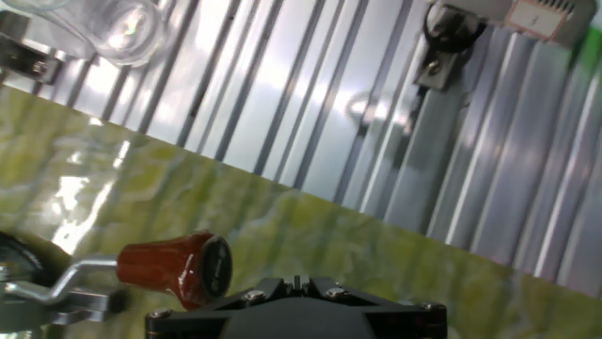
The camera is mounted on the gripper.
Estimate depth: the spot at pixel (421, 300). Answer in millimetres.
372
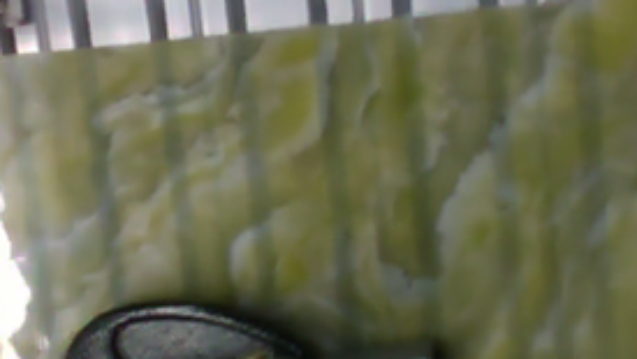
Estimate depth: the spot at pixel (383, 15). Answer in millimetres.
488
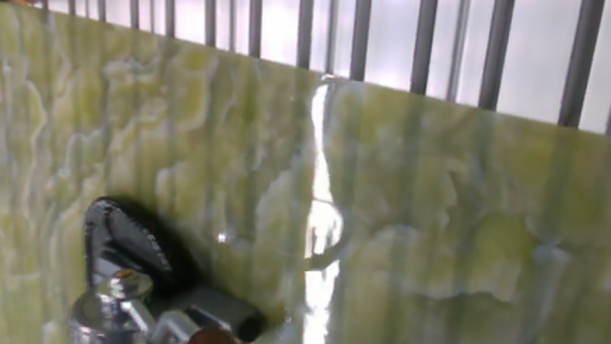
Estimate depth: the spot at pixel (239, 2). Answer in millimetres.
401
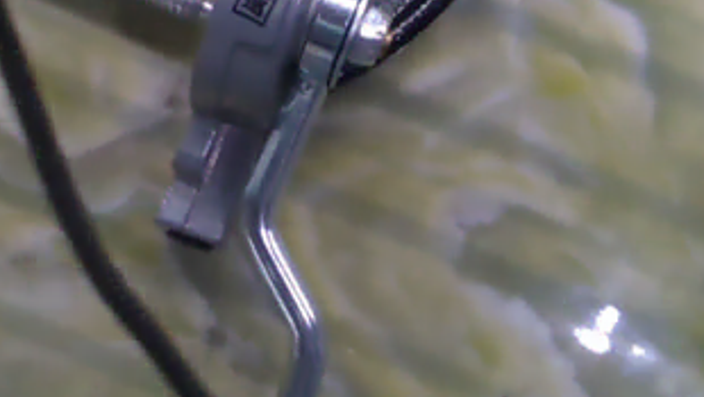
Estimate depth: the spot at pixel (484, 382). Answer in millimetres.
353
